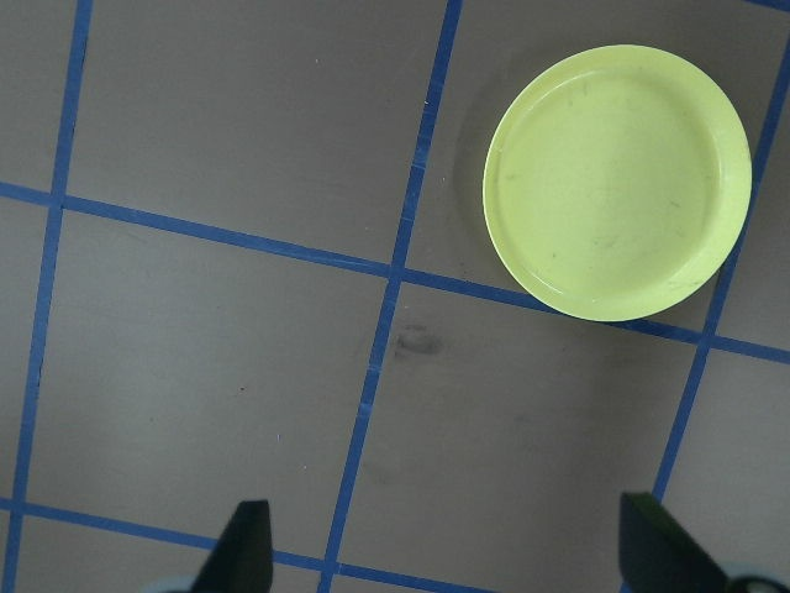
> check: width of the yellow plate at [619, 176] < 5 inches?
No
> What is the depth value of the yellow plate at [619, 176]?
Roughly 40.3 centimetres
